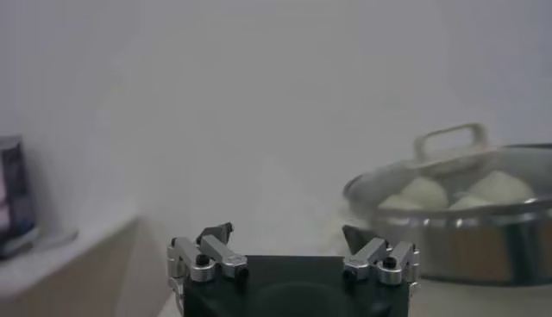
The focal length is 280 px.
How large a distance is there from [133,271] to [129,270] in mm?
10

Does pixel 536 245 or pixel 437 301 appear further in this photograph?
pixel 437 301

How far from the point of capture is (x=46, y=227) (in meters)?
0.743

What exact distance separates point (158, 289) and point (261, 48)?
685 millimetres

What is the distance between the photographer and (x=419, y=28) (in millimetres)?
664

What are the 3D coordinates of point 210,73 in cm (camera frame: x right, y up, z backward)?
(-16.8, 21.4, -70.4)

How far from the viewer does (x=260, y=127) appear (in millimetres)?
712

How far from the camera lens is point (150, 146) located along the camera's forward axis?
72.5cm

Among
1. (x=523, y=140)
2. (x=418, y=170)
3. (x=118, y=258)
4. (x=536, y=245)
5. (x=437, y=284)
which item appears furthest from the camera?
(x=118, y=258)

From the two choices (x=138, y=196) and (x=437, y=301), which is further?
(x=138, y=196)

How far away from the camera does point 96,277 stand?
0.754 meters

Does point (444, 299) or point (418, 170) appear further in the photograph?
point (418, 170)

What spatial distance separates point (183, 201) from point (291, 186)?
0.282 m

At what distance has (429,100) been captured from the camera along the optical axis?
68.3cm

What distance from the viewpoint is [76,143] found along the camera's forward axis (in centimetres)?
72.8

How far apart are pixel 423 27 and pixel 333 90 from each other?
0.829 feet

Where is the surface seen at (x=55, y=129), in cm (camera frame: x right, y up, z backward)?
(-57.4, 7.8, -72.6)

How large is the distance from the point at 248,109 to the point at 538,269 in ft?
1.956

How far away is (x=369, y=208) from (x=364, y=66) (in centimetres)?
46.9

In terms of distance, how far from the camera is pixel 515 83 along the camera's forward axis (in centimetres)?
66.3

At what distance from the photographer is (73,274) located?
2.451 ft

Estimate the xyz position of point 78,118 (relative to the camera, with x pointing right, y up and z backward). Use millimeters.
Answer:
(-511, 106, -723)

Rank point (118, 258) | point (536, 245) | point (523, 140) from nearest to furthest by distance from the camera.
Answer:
point (536, 245)
point (523, 140)
point (118, 258)
